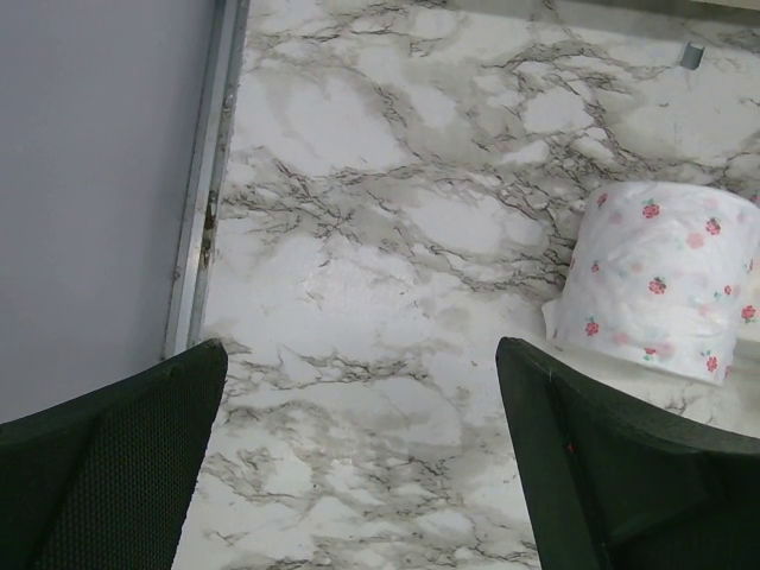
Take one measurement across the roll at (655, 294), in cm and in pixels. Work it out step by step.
Real size ≈ 11.2 cm
Edge pixels: (636, 361), (687, 185)
Size in the image = √((687 − 636)² + (361 − 185)²) = 183 px
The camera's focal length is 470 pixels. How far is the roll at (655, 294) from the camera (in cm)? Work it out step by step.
Distance from the camera = focal length × real size / size in the image = 470 × 11.2 / 183 = 28.8 cm
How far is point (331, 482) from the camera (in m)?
0.36
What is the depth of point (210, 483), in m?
0.36
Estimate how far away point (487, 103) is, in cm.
38.4
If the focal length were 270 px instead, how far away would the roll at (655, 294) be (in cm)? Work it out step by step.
Distance from the camera = focal length × real size / size in the image = 270 × 11.2 / 183 = 16.5 cm
